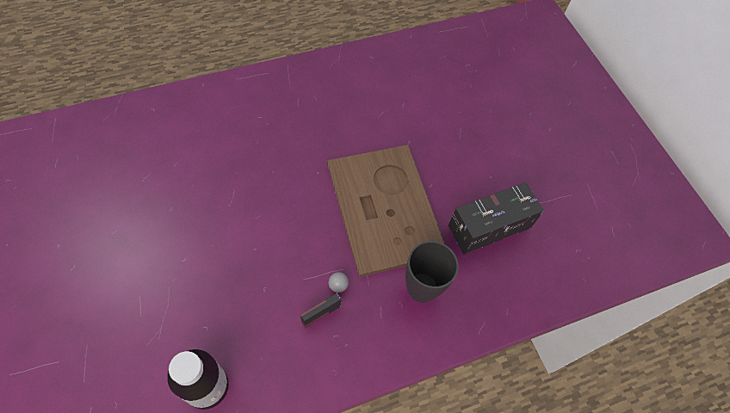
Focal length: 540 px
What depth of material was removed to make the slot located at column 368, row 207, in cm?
~0.8 cm

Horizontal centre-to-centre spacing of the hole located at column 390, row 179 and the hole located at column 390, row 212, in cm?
~5.2 cm

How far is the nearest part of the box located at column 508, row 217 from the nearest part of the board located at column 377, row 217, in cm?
~1.6 cm

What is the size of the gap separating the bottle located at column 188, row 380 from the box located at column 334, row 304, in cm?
~10.4 cm

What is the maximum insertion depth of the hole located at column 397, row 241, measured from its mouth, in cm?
~0.3 cm

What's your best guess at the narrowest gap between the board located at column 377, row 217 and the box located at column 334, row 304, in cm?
~4.3 cm

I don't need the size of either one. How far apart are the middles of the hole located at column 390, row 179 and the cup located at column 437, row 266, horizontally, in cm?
~16.0 cm

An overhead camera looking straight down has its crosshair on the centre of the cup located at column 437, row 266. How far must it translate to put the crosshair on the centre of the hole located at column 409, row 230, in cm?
~7.8 cm

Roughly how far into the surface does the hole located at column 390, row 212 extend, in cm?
~0.6 cm

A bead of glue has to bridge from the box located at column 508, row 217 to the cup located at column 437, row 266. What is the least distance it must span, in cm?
~4.8 cm

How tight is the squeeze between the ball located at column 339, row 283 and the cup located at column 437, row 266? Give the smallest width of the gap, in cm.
~7.1 cm

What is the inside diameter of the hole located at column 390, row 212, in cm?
~1.2 cm

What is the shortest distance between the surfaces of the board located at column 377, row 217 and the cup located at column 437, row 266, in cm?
~1.4 cm

